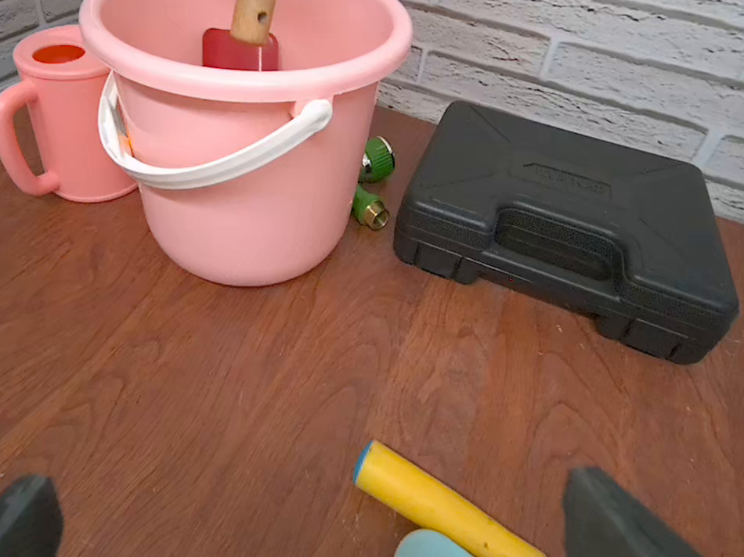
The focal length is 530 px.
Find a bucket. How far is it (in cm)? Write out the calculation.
Location: (240, 147)
Endpoints: (108, 66), (360, 156)
Span in pixels = sqrt((360 - 108)^2 + (156 - 66)^2) = 268 px
Physical span ≈ 16.9 cm
Distance = focal length * physical span / span in pixels = 530 * 16.9 / 268 = 33.4 cm
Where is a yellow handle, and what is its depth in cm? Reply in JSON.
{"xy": [387, 473], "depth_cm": 29.2}
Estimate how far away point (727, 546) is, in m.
0.295
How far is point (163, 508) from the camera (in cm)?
29.2
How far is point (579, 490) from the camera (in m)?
0.090
